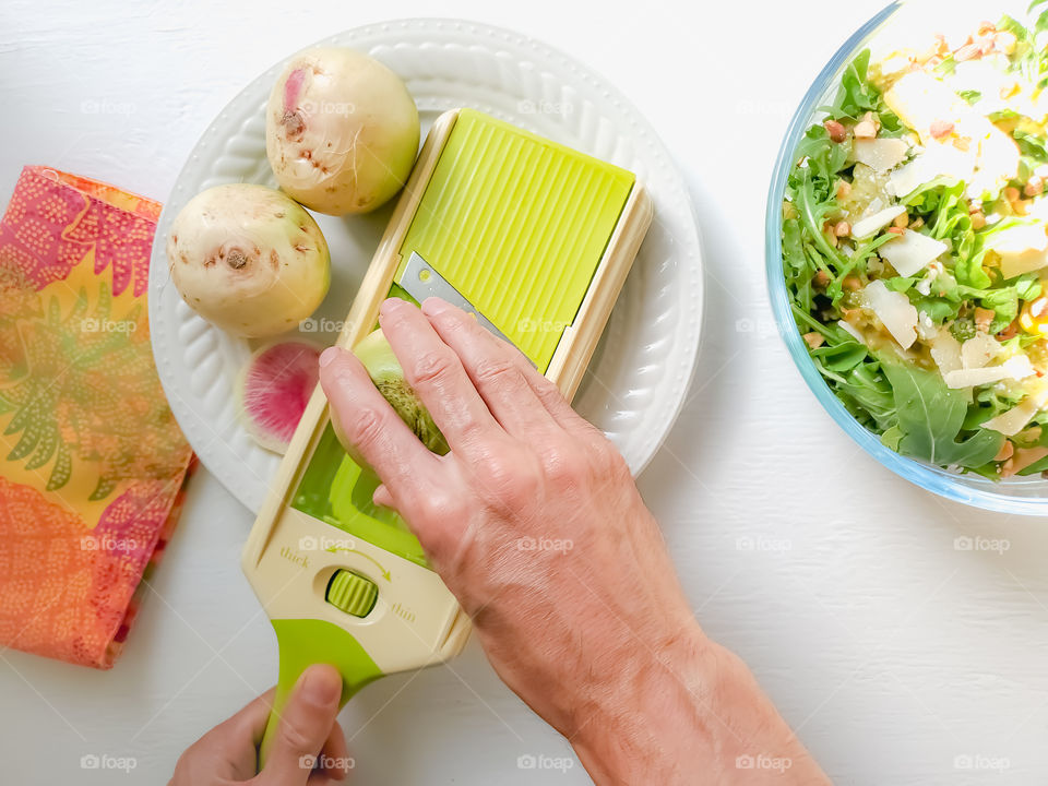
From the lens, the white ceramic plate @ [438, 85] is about 52.4 cm away.
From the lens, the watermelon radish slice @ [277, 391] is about 51.7 cm away.
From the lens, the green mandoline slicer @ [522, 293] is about 48.1 cm away.
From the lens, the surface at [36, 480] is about 53.4 cm away.
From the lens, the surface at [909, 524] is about 53.3 cm away.
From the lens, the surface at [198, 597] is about 54.6 cm away.
